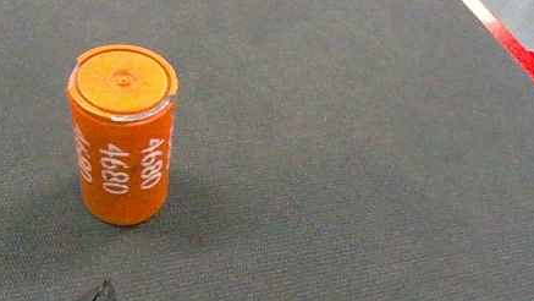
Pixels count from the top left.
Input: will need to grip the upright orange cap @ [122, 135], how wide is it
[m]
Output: 0.039 meters
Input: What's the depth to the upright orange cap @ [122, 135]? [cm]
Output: 18.3 centimeters
